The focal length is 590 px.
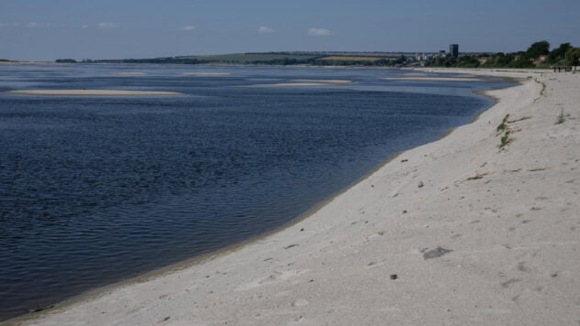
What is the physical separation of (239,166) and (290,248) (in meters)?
13.8

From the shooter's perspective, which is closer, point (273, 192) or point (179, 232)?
point (179, 232)

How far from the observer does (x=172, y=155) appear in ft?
95.6

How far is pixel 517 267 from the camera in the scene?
8.21 m

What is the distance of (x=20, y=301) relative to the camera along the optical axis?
11.3 m

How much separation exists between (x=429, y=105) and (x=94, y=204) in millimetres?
47574

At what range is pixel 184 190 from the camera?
69.2 ft

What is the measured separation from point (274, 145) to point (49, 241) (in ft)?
61.6

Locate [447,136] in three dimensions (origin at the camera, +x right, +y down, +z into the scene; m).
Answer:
(8.73, -1.45, 32.47)

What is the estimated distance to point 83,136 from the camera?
119 ft

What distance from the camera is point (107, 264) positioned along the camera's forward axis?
13.5 meters

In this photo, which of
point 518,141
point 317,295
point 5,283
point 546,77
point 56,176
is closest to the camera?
point 317,295

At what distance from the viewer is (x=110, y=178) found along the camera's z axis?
23219 mm

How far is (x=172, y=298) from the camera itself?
10.0 m

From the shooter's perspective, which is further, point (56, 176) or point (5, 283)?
point (56, 176)

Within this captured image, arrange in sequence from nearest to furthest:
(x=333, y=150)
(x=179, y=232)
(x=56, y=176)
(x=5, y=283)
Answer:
(x=5, y=283) → (x=179, y=232) → (x=56, y=176) → (x=333, y=150)

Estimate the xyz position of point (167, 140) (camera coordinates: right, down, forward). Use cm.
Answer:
(-727, -133, 3475)

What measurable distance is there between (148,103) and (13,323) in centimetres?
5776

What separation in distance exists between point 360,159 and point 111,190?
12.0m

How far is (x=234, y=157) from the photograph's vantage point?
93.4 feet

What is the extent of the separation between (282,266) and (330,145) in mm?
22595

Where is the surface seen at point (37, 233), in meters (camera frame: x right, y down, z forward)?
(-6.84, 1.90, 15.84)

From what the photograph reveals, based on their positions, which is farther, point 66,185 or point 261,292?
point 66,185
